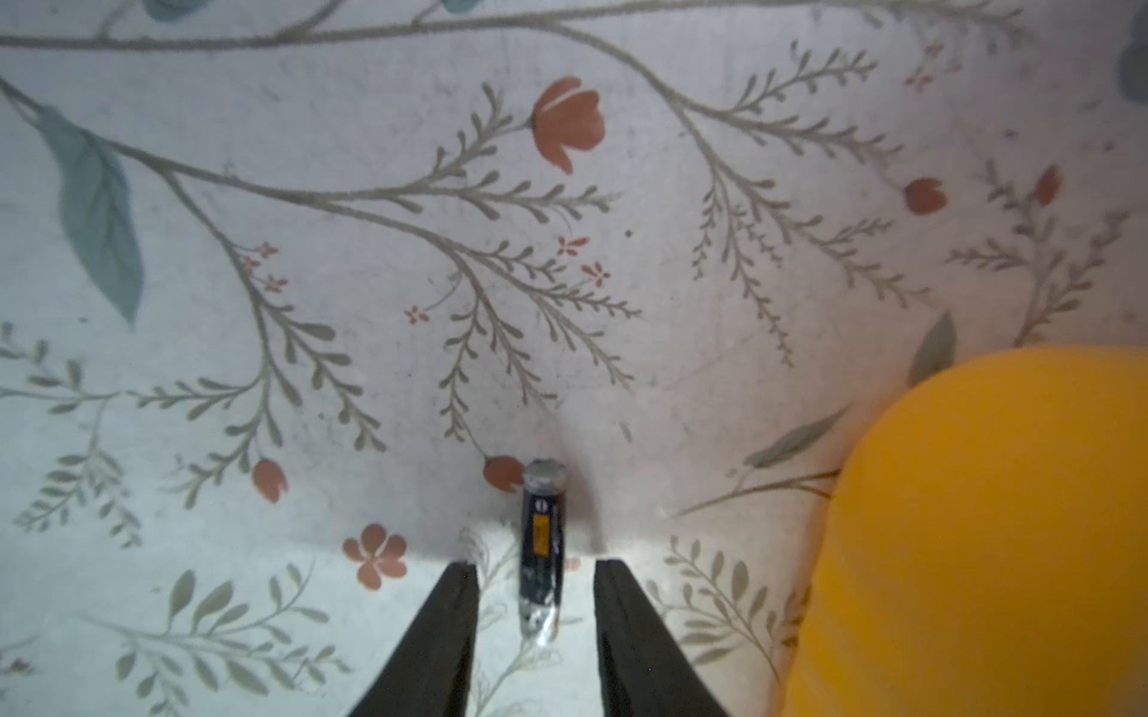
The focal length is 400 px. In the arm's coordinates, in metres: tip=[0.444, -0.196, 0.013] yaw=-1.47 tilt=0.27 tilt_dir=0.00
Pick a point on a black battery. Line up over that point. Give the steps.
Black battery: at (542, 529)
Going straight down, the gripper lands at: (547, 577)
Error right in the picture ~ -0.002 m
Error up in the picture ~ 0.012 m
Picture right, in the arm's axes = (cos(yaw), sin(yaw)) = (cos(-1.47), sin(-1.47)) = (0.101, -0.995)
Picture up, in the arm's axes = (-sin(yaw), cos(yaw)) = (0.995, 0.101)
Move = error right * picture right + error up * picture up = -0.002 * (0.101, -0.995) + 0.012 * (0.995, 0.101) = (0.012, 0.003) m
New position = tip + move = (0.444, -0.196) + (0.012, 0.003) = (0.456, -0.193) m
Length of the move = sqrt(0.012**2 + 0.003**2) = 0.012 m
Already lined up (within 0.02 m)? 0.012 < 0.02, so yes
